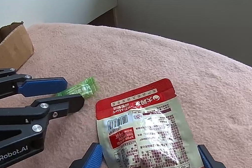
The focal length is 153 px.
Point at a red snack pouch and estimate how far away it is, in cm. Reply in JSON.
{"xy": [148, 140], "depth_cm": 11.1}
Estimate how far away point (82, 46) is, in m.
0.203
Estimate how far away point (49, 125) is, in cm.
13.4
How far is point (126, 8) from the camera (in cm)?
63.4
